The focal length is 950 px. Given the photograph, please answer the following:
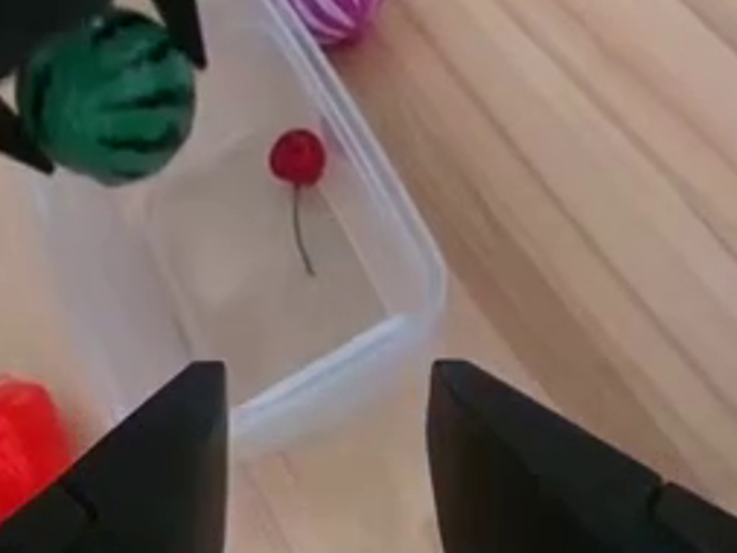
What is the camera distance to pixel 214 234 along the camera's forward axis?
16.30 inches

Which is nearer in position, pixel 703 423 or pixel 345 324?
pixel 703 423

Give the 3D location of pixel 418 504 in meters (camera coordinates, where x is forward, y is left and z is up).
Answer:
(0.358, -0.017, -0.084)

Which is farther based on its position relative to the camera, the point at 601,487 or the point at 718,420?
the point at 718,420

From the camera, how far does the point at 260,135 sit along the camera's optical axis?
0.427 m

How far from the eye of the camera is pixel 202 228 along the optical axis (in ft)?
1.365

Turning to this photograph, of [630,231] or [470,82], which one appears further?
[470,82]

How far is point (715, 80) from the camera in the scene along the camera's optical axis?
39.8 centimetres

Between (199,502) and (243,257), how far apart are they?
33.4 cm

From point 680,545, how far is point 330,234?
0.339 m

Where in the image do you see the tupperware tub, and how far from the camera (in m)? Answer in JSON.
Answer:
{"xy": [345, 359], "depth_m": 0.382}

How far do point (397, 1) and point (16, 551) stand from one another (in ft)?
1.341

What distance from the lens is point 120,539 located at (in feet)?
0.210

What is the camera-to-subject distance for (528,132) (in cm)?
40.4

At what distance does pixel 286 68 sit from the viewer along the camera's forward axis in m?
0.406

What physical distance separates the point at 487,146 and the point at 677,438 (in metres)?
0.137

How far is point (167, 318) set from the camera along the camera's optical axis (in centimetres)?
40.3

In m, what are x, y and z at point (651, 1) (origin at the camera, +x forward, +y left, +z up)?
(0.417, -0.120, 0.118)
